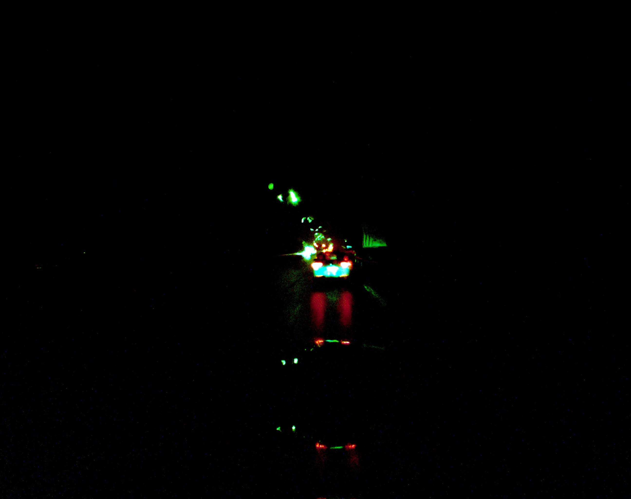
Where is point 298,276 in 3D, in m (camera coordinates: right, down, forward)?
(-1.24, 1.63, 13.64)

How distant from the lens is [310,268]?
9.99 m

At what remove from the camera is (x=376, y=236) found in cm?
2129

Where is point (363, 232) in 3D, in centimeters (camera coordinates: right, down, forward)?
(396, -141, 2136)

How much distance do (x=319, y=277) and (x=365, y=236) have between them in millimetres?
12405

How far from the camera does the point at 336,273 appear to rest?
9861 mm

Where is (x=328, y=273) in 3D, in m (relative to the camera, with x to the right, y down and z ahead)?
(0.34, 1.05, 9.86)

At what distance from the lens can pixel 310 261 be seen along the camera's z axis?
10.1 m

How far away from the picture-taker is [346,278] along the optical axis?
32.4 feet

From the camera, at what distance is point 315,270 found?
9.96 m

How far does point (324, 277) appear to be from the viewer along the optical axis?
9814 millimetres

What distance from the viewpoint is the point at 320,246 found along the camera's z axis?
61.9 m

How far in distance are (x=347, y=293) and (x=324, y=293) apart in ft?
5.78

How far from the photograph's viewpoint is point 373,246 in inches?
838
